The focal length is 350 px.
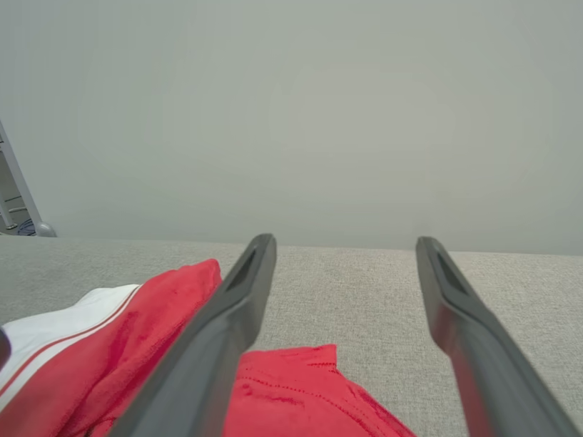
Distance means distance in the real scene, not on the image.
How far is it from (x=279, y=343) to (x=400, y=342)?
3.67 inches

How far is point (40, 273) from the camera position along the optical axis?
1.307ft

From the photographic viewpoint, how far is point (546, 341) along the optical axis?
25.2 cm

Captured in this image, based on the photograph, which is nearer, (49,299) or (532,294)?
(532,294)

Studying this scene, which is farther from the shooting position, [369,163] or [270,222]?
[270,222]

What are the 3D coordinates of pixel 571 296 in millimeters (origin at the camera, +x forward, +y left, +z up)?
(300, -264, -74)

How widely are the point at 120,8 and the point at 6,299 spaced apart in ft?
1.446

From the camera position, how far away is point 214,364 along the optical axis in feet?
0.243

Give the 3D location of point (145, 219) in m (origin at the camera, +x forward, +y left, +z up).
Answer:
(0.740, 0.290, -0.001)

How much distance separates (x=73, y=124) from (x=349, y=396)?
70.2cm

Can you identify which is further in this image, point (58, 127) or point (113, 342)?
point (58, 127)

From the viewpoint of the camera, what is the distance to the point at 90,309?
0.885 ft

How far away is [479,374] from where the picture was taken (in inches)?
2.45

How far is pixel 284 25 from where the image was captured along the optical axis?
504 mm

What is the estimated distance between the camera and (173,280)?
0.856 ft

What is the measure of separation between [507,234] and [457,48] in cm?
32.2

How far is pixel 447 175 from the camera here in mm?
546

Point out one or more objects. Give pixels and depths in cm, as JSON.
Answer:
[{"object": "pale wall panel", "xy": [335, 100], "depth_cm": 53.6}, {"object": "garment", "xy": [297, 406], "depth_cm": 16.9}]
